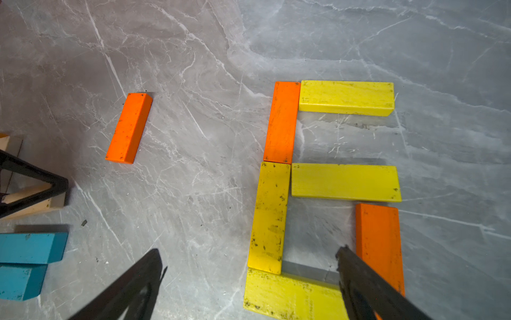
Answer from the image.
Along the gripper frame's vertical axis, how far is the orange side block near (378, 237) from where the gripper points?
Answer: 32 millimetres down.
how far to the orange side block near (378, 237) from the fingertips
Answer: About 116 millimetres.
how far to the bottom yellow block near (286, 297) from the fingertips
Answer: About 81 millimetres.
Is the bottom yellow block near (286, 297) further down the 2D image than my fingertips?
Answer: Yes.
